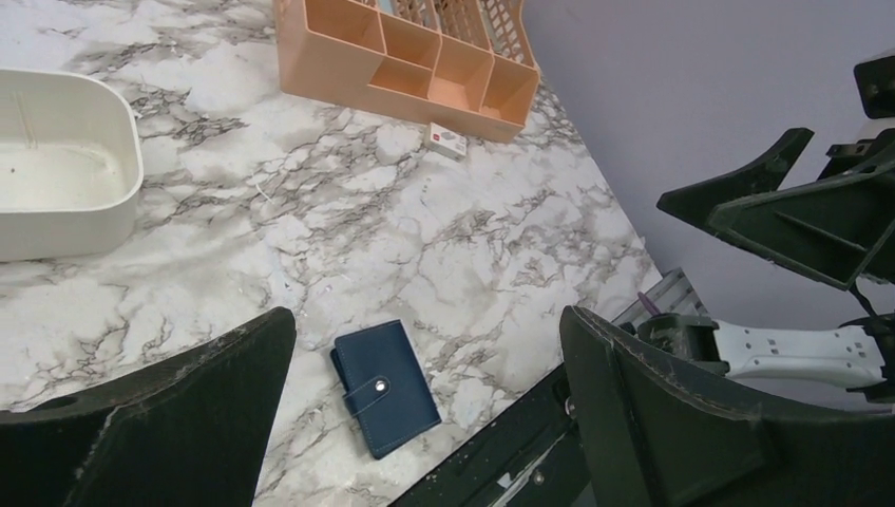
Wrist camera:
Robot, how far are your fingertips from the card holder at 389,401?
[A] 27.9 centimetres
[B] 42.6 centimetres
[A] 27.9 centimetres
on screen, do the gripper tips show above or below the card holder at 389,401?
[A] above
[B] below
[A] above
